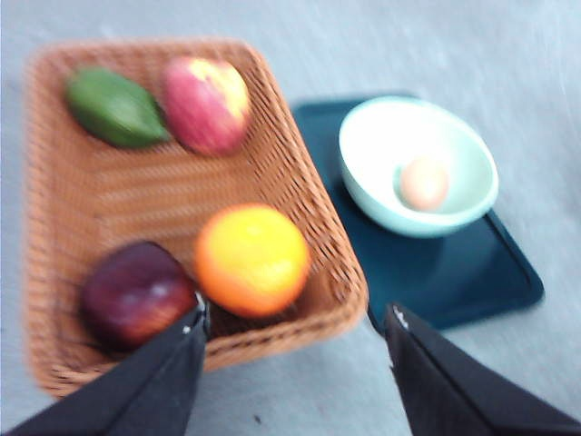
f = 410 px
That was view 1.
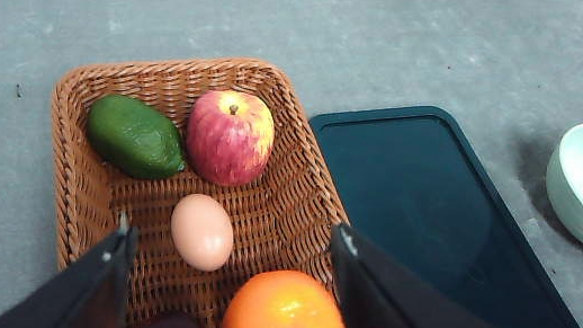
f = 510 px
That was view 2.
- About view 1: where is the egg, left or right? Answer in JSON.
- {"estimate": "right"}
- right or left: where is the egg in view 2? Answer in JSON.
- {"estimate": "left"}
